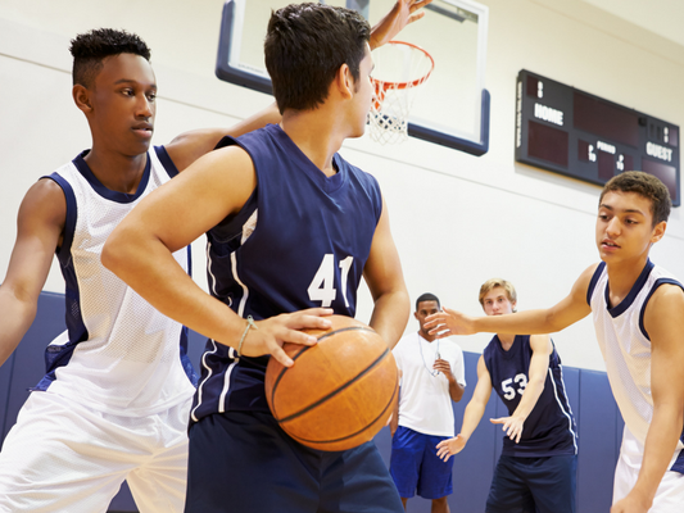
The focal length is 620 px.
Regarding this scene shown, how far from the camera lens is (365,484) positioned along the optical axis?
1.53 metres

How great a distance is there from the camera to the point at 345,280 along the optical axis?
1699mm

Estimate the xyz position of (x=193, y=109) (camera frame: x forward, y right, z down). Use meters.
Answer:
(6.35, -1.52, -1.50)

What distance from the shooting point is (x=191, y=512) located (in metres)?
1.41

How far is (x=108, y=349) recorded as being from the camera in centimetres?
225

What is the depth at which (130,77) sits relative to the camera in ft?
7.90

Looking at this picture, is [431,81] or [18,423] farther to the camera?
[431,81]

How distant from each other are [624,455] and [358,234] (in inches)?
77.8

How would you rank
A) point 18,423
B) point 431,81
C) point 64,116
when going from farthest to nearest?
1. point 431,81
2. point 64,116
3. point 18,423

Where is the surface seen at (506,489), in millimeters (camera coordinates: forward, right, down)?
(4453, 1171, 1661)

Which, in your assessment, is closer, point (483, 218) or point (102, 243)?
point (102, 243)

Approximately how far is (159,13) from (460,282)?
459 cm

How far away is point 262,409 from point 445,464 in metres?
4.90

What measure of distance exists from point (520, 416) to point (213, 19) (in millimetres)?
5007

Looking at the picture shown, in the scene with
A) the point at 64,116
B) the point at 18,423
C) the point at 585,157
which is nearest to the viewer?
the point at 18,423

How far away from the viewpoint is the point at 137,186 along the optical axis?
2426 mm

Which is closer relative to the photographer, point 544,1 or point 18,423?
point 18,423

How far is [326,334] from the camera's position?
142cm

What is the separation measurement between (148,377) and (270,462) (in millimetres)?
993

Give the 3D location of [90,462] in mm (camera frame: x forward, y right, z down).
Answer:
(2063, -836, 685)

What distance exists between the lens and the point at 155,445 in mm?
2166

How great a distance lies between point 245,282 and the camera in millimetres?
1551

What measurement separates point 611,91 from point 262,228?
9404mm
